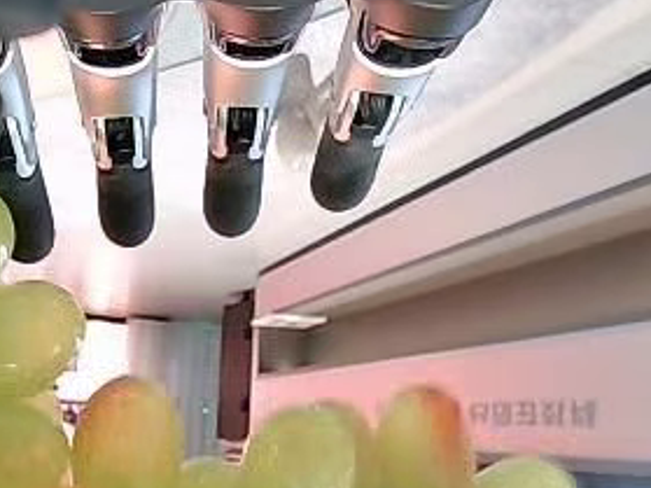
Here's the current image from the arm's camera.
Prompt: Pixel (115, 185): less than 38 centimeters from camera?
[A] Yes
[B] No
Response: A

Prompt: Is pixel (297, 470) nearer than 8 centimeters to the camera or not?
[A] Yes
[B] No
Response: B

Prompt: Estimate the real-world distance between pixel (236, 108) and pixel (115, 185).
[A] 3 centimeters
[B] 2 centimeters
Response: A

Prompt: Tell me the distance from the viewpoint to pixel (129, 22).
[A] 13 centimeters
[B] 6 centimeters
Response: A

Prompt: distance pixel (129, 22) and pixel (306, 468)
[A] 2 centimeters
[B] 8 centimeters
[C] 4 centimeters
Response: B

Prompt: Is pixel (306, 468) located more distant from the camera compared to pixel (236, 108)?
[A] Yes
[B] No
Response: B

